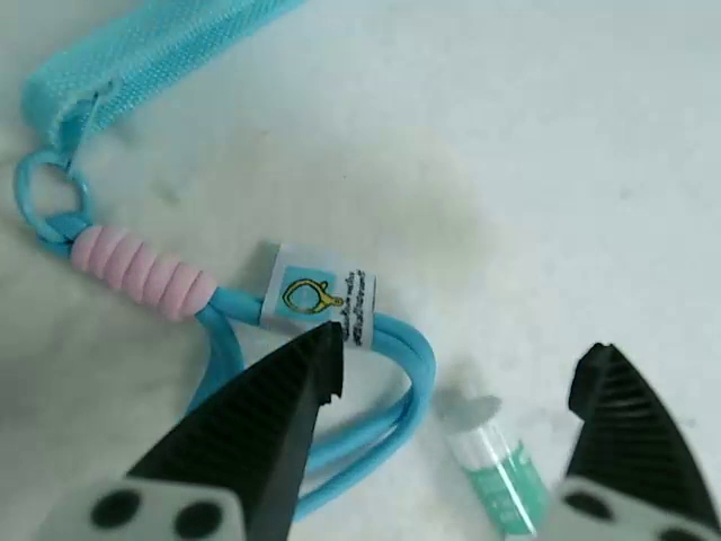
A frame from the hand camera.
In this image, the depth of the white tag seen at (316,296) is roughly 0.162 metres.
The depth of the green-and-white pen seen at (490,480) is 0.173 metres.
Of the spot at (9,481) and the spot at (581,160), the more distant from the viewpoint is the spot at (581,160).
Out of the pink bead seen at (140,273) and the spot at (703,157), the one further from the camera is the spot at (703,157).
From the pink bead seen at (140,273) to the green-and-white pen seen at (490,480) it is 0.131 metres.
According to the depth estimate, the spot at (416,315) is 0.181 metres from the camera.
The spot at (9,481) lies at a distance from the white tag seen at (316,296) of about 0.101 metres.
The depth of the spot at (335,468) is 0.167 metres.
